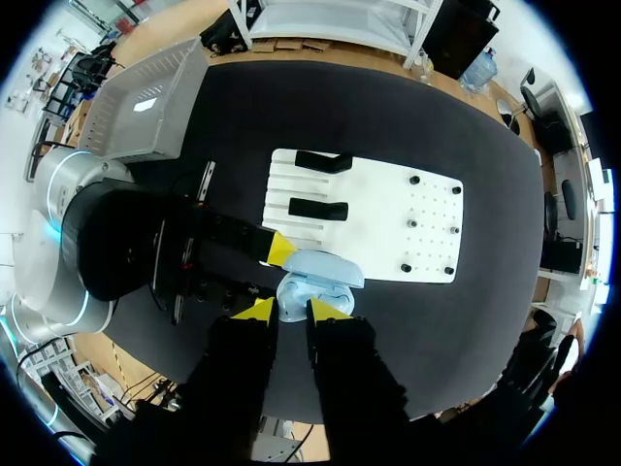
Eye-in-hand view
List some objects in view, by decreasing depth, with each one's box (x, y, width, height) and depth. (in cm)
- white pegboard tray: [262, 149, 202, 134]; 25.2 cm
- black plastic part: [288, 198, 60, 23]; 23.0 cm
- black plastic part: [295, 150, 58, 24]; 22.9 cm

